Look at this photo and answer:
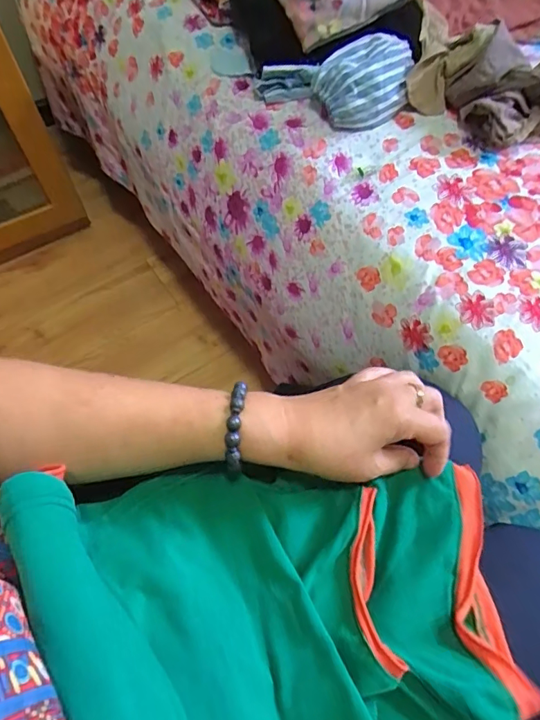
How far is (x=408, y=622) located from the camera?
321 millimetres

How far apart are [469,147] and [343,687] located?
1.803 ft

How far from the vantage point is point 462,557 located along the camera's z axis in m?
0.338

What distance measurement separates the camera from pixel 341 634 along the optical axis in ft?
1.016

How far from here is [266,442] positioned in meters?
0.309

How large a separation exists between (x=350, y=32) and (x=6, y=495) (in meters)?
0.595

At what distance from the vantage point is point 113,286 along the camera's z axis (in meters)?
1.085

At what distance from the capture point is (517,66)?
521 mm

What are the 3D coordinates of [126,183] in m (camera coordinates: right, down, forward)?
(-0.310, -0.382, 1.021)

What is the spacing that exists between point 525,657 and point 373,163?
0.494m

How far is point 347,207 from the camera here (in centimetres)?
53.1

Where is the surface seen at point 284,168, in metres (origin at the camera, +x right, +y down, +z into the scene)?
(0.018, -0.234, 0.578)

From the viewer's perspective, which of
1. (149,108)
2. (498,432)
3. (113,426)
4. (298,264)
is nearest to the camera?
(113,426)

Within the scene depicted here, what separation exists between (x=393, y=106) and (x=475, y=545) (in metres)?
0.481

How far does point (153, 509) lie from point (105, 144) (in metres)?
0.863

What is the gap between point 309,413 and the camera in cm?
31.8

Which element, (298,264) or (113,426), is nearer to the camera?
(113,426)

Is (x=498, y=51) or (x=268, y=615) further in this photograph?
(x=498, y=51)

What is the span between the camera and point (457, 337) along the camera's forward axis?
1.509 feet

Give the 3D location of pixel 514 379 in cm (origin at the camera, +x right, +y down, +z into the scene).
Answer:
(22.4, 1.8, 43.4)

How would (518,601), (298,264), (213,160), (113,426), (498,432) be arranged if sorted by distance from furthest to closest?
1. (213,160)
2. (298,264)
3. (498,432)
4. (518,601)
5. (113,426)

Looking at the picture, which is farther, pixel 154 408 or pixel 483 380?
pixel 483 380

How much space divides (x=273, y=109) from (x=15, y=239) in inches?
28.80
